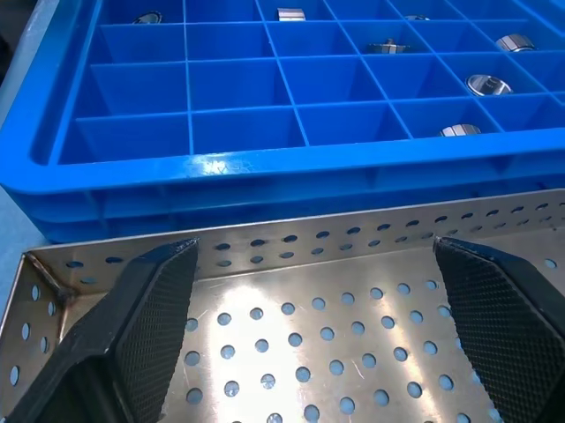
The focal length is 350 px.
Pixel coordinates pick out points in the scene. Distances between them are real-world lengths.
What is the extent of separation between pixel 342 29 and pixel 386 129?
9.4cm

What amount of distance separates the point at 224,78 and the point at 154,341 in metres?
0.186

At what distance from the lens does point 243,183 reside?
0.147 meters

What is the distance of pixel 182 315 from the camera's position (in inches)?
3.44

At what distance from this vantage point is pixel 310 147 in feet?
0.487

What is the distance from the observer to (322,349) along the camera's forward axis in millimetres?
162

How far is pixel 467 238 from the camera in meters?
0.200

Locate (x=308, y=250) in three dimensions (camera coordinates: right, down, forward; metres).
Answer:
(0.016, 0.021, 0.175)

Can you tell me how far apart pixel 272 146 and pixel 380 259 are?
9.0 centimetres

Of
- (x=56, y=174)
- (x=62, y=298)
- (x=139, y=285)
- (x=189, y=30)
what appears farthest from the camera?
(x=189, y=30)

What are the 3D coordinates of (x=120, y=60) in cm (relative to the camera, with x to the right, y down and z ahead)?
(-10.5, -10.1, 23.6)

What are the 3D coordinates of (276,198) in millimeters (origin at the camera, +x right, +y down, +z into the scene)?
(1, -5, 160)

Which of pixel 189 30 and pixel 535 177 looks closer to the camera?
pixel 535 177

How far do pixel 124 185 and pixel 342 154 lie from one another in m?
0.088

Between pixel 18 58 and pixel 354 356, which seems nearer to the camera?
pixel 354 356

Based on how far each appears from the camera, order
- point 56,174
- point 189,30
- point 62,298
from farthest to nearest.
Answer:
point 189,30, point 62,298, point 56,174

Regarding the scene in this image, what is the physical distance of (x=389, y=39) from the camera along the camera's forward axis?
27.1 cm

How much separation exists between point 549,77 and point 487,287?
10.80 inches

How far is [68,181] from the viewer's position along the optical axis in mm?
127

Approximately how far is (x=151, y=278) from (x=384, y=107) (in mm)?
176

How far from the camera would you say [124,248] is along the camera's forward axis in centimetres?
14.2

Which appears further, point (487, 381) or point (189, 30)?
point (189, 30)

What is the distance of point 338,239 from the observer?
17.1cm
